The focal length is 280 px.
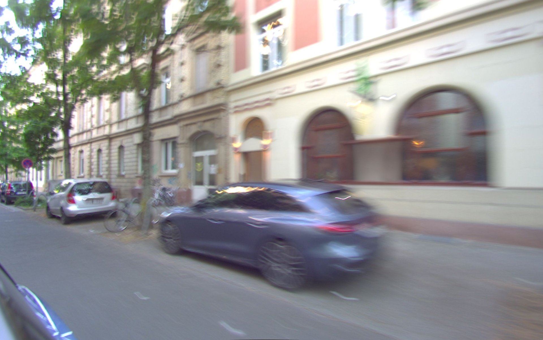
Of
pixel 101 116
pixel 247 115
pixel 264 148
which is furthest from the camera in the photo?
pixel 101 116

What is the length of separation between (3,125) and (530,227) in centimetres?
3496

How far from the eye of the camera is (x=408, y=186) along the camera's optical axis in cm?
721

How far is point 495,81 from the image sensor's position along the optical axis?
5962mm

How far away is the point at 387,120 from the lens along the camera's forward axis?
738 cm

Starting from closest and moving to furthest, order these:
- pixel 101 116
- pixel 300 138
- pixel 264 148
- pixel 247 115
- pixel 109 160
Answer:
pixel 300 138
pixel 264 148
pixel 247 115
pixel 109 160
pixel 101 116

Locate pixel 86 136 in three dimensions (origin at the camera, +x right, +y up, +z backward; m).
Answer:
(-14.18, 2.49, -22.17)

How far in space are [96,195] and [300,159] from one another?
753 cm

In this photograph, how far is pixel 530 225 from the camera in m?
5.57

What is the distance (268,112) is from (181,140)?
5.35 m

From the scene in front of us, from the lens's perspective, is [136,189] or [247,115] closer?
[247,115]

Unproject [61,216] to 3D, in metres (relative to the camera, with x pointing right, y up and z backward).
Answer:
(-7.46, -1.65, -10.21)

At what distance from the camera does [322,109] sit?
28.5 feet

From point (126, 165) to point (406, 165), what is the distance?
1608cm

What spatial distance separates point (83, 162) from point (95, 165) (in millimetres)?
3907

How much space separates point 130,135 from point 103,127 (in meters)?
4.11

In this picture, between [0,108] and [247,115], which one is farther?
[0,108]

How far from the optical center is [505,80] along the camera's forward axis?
587 cm

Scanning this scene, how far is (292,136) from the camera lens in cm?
937

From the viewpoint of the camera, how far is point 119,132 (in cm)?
1838

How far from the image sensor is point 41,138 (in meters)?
16.5

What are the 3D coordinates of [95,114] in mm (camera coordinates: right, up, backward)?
(-12862, 3985, -21099)

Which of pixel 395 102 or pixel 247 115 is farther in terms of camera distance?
pixel 247 115
